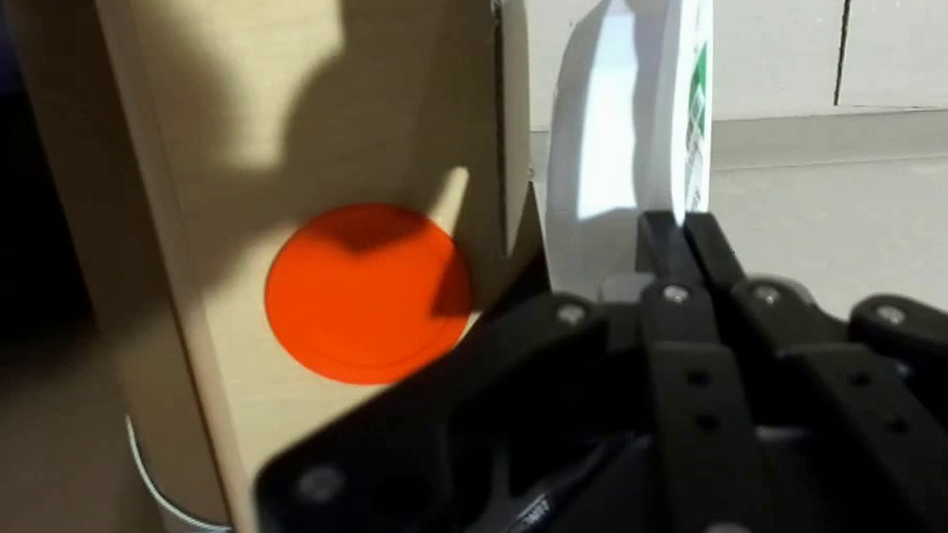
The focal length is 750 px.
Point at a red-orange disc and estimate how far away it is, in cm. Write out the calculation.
Pixel: (367, 284)
Endpoints: (281, 344), (452, 242)
Size in pixels = sqrt((452 - 281)^2 + (344 - 242)^2) = 199 px
Actual size ≈ 15.6 cm
Depth = focal length * actual size / size in pixels = 750 * 15.6 / 199 = 58.8 cm
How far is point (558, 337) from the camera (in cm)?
11.4
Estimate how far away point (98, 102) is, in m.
0.58
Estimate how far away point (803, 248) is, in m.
0.45
